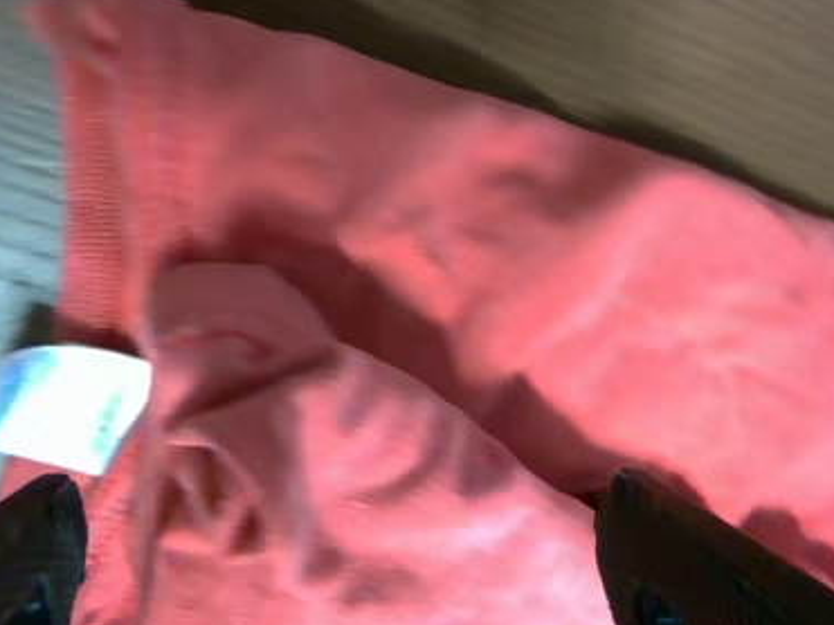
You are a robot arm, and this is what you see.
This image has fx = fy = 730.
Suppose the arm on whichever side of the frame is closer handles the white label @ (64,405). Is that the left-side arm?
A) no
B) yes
B)
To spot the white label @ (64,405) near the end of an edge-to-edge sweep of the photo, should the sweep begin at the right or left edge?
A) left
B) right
B)
